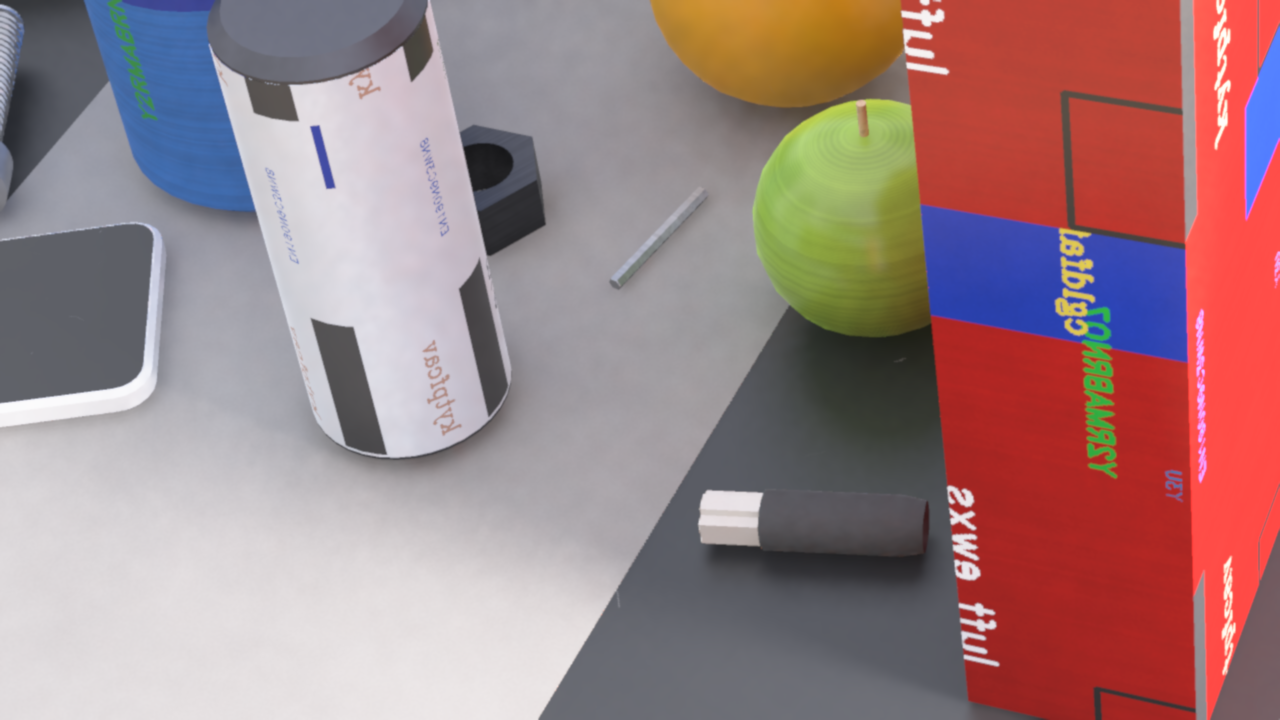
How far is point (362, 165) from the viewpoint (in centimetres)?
78.0

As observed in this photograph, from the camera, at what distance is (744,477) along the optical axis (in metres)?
0.834

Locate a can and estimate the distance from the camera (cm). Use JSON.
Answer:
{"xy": [366, 217], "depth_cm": 79.1}

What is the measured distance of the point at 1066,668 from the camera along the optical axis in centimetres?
74.9

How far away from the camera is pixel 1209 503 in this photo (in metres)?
0.712

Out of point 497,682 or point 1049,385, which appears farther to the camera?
point 497,682

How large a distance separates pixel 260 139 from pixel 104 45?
0.145 meters

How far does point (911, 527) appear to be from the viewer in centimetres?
79.8

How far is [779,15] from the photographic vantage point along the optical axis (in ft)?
2.906

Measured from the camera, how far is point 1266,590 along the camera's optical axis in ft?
2.574

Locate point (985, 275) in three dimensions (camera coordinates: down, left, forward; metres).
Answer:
(-0.017, -0.070, 0.671)

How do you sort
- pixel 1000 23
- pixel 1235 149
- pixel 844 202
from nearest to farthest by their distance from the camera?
pixel 1000 23 < pixel 1235 149 < pixel 844 202

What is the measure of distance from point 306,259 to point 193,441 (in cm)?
8.7

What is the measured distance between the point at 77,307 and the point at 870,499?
0.236 meters

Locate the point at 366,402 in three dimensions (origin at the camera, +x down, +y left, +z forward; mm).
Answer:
(11, 69, 835)

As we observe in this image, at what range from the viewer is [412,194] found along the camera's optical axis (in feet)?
2.601

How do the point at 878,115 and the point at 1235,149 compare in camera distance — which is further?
the point at 878,115

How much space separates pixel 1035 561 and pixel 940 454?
106 millimetres
